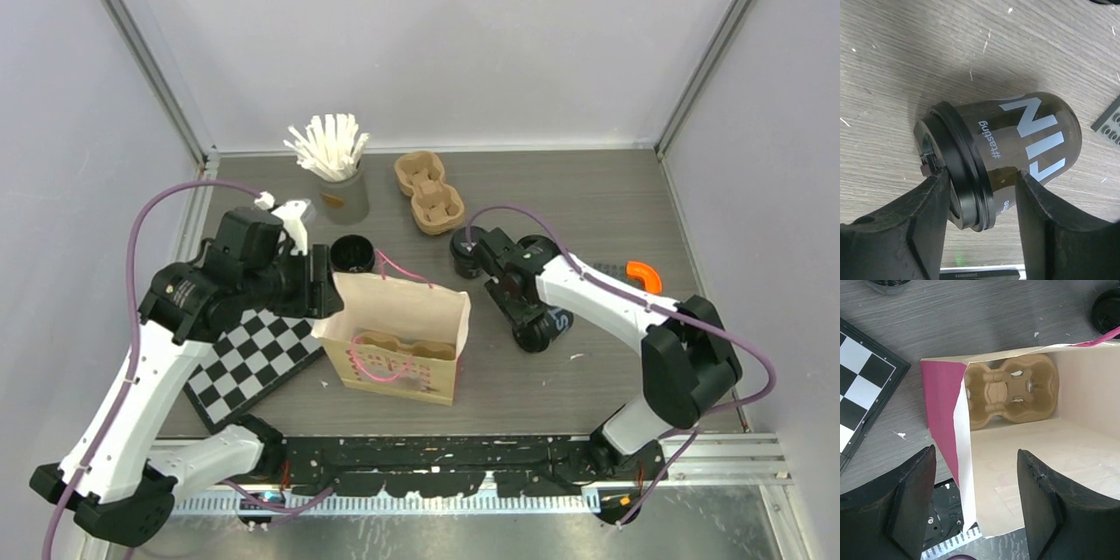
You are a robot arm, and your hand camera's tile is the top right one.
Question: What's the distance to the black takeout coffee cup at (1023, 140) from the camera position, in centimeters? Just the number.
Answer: 15.4

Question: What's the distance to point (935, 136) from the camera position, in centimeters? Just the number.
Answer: 14.0

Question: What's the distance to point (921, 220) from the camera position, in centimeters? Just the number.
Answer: 8.5

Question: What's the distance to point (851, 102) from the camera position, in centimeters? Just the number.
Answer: 17.2

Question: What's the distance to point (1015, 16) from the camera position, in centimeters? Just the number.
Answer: 17.4

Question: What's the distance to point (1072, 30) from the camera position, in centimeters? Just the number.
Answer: 19.3

